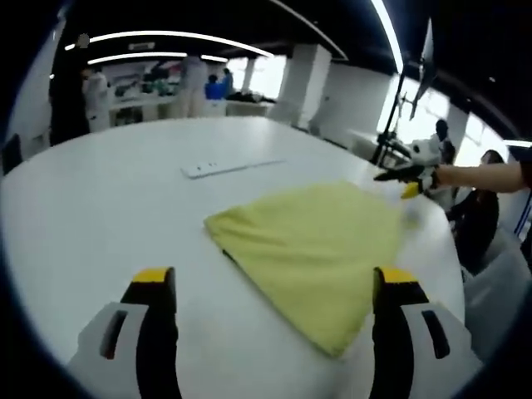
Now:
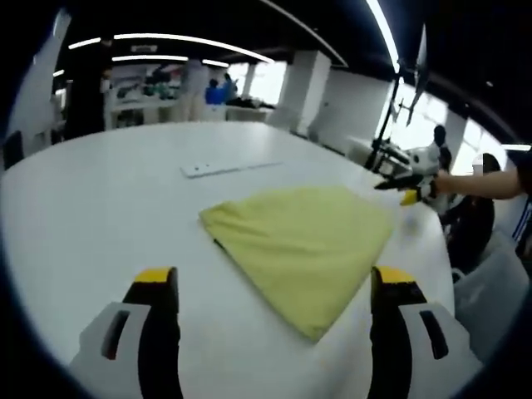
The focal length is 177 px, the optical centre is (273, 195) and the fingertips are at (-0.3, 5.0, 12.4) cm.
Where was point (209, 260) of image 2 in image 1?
[217, 271]
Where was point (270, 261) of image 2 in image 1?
[285, 273]
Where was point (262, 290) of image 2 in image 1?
[273, 301]
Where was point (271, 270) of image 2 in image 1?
[284, 281]
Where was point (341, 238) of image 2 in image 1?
[353, 241]
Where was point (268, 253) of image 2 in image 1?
[283, 264]
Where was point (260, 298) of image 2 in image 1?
[272, 309]
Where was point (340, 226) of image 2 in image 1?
[351, 227]
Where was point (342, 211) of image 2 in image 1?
[353, 210]
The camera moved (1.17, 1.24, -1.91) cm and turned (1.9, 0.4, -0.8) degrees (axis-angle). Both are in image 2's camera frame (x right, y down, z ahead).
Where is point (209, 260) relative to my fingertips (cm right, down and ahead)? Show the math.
Match in image 1: (217, 271)
Lens distortion: too large to triangulate
Depth ≈ 18.1 cm
Right of the camera ≈ -7.2 cm
Down from the camera ≈ 7.4 cm
From the fingertips = (right, down, depth) − fingertips = (-7.2, 7.4, 18.1) − (-0.3, 5.0, 12.4) = (-6.9, 2.4, 5.7) cm
If I closed now, would that point be between the fingertips? no
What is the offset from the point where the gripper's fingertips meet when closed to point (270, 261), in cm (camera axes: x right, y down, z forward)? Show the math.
Match in image 1: (285, 273)
Lens distortion: too large to triangulate
Depth ≈ 19.2 cm
Right of the camera ≈ -0.3 cm
Down from the camera ≈ 7.5 cm
From the fingertips = (right, down, depth) − fingertips = (-0.3, 7.5, 19.2) − (-0.3, 5.0, 12.4) = (0.0, 2.5, 6.8) cm
If I closed now, would that point be between the fingertips? no
